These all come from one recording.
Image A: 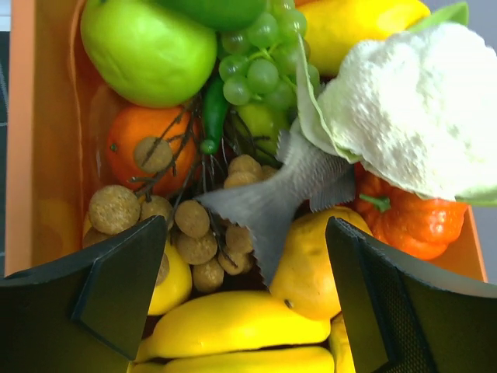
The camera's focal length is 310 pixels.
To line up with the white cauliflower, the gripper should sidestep right.
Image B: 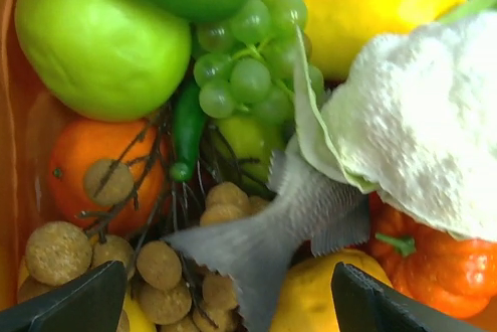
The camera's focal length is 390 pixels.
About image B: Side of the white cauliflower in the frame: right.
